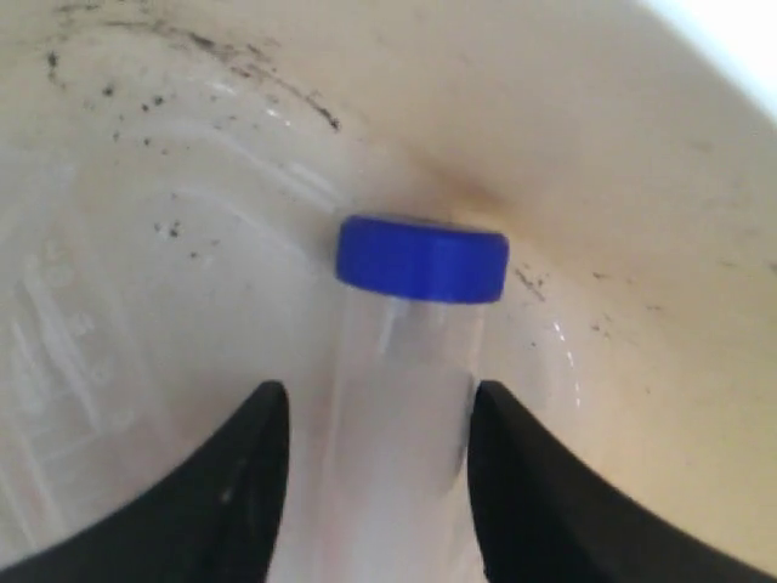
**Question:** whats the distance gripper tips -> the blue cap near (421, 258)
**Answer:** That's about 3.7 cm.

